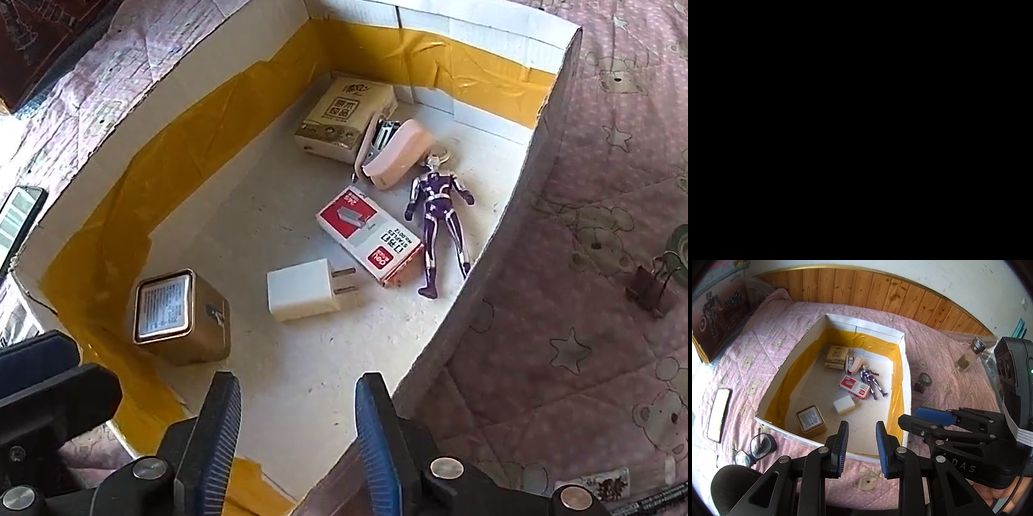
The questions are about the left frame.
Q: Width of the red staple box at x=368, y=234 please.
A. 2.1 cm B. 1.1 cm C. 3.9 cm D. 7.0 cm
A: C. 3.9 cm
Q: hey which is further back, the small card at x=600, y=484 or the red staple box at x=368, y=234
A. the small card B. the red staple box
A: B. the red staple box
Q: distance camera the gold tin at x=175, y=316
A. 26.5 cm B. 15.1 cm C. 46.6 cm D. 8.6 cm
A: A. 26.5 cm
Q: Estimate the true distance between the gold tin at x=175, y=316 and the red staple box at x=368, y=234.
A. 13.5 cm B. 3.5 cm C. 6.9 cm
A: A. 13.5 cm
